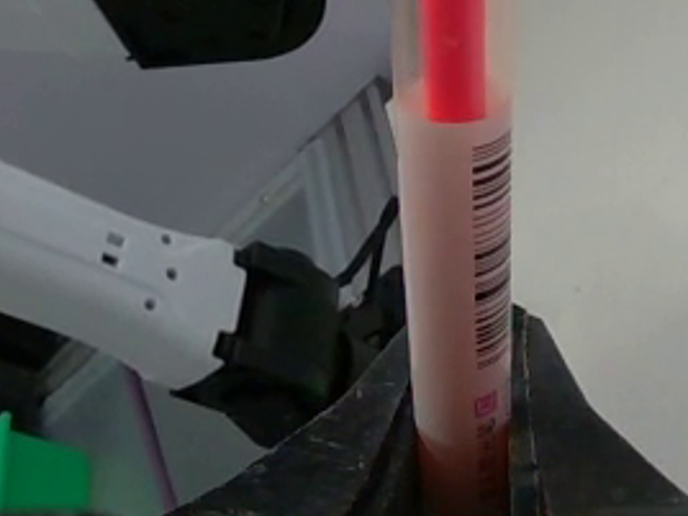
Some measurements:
The pen at column 453, row 62 has a depth from the camera of 7.7 cm.
Pixel column 198, row 229 appears at a camera distance of 88.3 cm.
From the viewpoint of this photo, pixel column 581, row 406 is 10.0 cm away.
Along the camera's viewing axis, pixel column 679, row 206 is 51.2 cm out.
Between pixel column 496, row 21 and pixel column 648, row 83, the object deeper in the scene is pixel column 648, row 83.
The distance from the camera to pixel column 527, row 404 comes out to 10.2 cm.
The depth of pixel column 34, row 204 is 46.4 cm.
